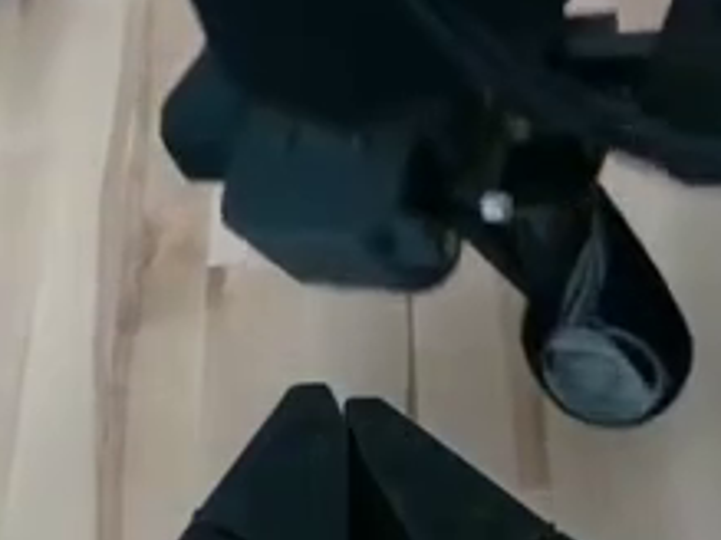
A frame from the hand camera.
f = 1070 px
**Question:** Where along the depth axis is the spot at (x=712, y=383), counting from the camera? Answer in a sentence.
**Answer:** The spot at (x=712, y=383) is at a depth of 34.8 cm.

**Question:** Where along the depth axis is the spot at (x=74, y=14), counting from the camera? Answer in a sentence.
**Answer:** The spot at (x=74, y=14) is at a depth of 55.8 cm.

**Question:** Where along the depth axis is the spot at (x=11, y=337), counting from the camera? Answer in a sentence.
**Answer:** The spot at (x=11, y=337) is at a depth of 46.6 cm.

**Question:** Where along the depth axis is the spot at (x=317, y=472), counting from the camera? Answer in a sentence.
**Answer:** The spot at (x=317, y=472) is at a depth of 8.5 cm.

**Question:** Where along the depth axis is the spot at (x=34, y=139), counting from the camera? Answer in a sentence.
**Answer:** The spot at (x=34, y=139) is at a depth of 52.2 cm.

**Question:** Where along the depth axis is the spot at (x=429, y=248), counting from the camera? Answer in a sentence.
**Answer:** The spot at (x=429, y=248) is at a depth of 22.9 cm.

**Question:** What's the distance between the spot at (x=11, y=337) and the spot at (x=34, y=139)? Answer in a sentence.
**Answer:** The direct distance between the spot at (x=11, y=337) and the spot at (x=34, y=139) works out to 11.1 cm.

